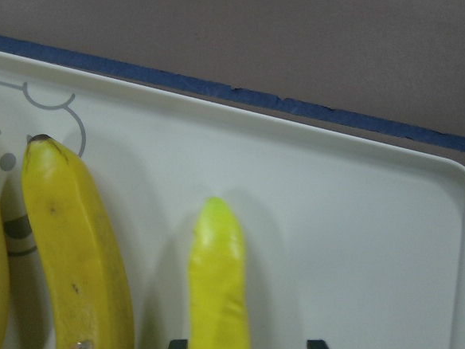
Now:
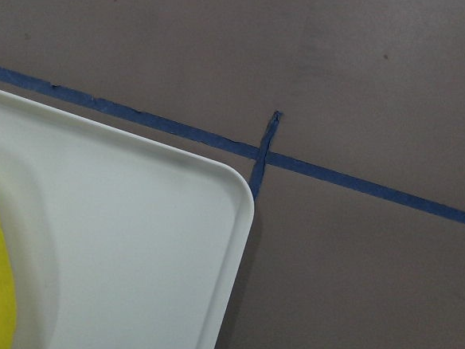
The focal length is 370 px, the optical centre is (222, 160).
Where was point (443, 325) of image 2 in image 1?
out of view
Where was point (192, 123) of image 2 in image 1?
[392, 116]
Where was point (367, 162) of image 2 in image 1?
out of view
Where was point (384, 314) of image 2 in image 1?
out of view
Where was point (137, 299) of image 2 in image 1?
[366, 332]
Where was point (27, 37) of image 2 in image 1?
[198, 38]
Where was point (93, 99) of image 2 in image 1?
[280, 100]
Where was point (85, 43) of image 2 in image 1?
[262, 38]
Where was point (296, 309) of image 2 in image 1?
out of view
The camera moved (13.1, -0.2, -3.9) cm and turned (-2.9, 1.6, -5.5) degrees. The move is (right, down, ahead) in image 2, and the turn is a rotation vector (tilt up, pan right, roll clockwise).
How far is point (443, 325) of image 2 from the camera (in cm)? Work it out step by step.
In image 1: out of view, so can't triangulate
Estimated depth ≈ 29.5 cm
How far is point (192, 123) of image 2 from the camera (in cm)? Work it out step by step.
In image 1: (392, 116)
Lens distortion: small
With the camera's turn undone = (392, 116) rotated by (2.9, -1.6, 5.5) degrees = (385, 114)
Parallax in x = 385 - 192 = 193 px
Pixels from centre = 385 - 222 = 163 px
Depth = (focal length * move right - pixels from centre * move ahead) / parallax = (370 * 13.1 - 163 * (-3.9)) / 193 = (4847 - (-635.7)) / 193 = 5482.7 / 193 = 28.4 cm
